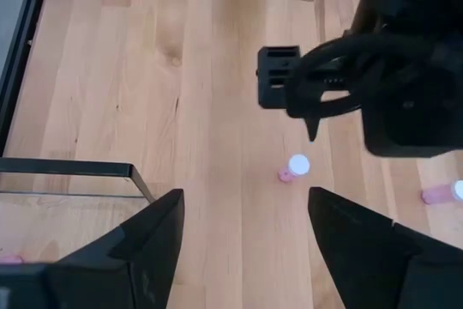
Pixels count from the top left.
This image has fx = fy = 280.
Suppose someone mistakenly exchanged the positions of the round white bottle cap at pixel (299, 164) and the pink bottle at pixel (458, 191). Would the round white bottle cap at pixel (299, 164) end up on the left or right of the pink bottle at pixel (458, 191) from this camera's view?
[1] right
[2] left
[1]
Turning the photo upside down by spinning it 180 degrees, on which side would the pink bottle at pixel (458, 191) appear, left or right?
[1] right
[2] left
[2]
Judging by the camera image, is 'the gripper is not to the right of the round white bottle cap at pixel (299, 164)' false or true?
[1] true
[2] false
[1]
